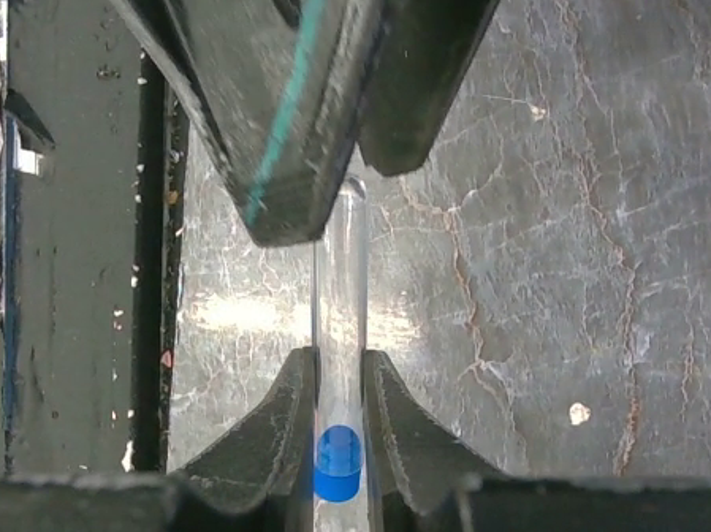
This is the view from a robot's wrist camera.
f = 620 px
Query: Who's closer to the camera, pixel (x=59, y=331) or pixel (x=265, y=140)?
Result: Out of pixel (x=59, y=331) and pixel (x=265, y=140), closest to the camera is pixel (x=265, y=140).
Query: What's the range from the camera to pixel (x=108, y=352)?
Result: The picture puts pixel (x=108, y=352) at a depth of 9.7 inches.
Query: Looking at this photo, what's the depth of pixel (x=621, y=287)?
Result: In this image, the depth of pixel (x=621, y=287) is roughly 7.7 inches.
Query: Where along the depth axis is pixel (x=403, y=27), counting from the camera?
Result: Pixel (x=403, y=27) appears at a camera distance of 4.8 inches.
